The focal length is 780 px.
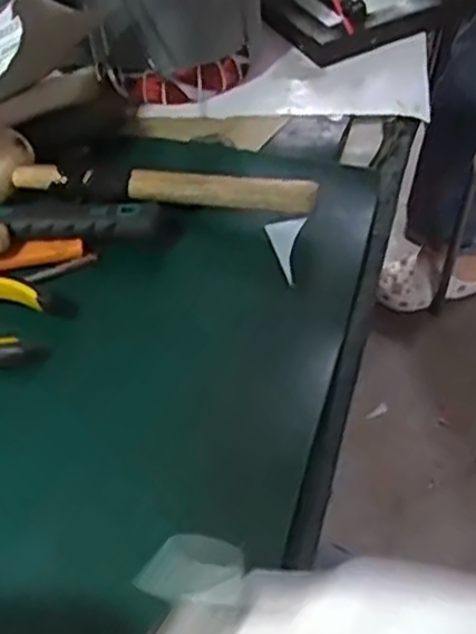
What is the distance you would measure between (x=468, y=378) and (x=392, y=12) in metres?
0.896

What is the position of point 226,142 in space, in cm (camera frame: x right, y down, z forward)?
(-0.9, -14.2, 62.5)

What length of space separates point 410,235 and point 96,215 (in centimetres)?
123.6

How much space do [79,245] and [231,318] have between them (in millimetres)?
117

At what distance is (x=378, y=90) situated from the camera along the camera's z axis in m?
0.683

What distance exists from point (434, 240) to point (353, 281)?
3.870ft

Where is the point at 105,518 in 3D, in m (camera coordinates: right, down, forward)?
(-0.068, 0.104, 0.409)

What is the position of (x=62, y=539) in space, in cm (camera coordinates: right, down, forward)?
(-8.8, 11.2, 39.9)

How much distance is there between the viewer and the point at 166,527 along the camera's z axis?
0.393 metres

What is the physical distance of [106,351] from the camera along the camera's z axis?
48.7cm

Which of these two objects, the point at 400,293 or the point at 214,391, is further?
the point at 400,293

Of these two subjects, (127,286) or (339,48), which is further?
(339,48)

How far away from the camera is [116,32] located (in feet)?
1.996

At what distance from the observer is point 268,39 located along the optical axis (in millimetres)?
737

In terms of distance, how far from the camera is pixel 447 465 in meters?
1.333

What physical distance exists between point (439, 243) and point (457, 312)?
15.3 centimetres

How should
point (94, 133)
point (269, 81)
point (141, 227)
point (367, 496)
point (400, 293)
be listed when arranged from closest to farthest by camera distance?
1. point (141, 227)
2. point (94, 133)
3. point (269, 81)
4. point (367, 496)
5. point (400, 293)

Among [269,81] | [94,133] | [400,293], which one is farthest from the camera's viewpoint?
[400,293]

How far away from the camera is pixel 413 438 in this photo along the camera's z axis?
1.369 metres

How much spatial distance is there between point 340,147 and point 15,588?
1.319 ft

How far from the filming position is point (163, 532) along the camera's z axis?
39.1 centimetres

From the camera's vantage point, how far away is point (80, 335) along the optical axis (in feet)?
1.610
